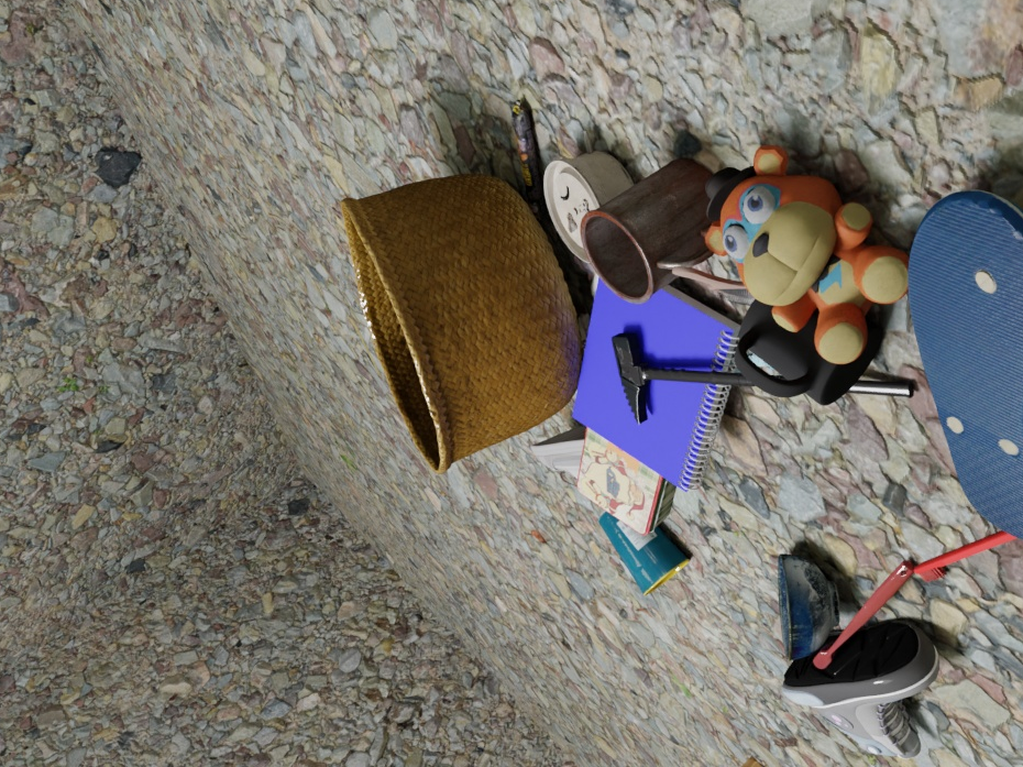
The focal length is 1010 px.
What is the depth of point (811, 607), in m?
1.071
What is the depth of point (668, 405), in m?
1.028
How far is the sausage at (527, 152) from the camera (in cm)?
107.1
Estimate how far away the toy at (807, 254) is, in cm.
75.8
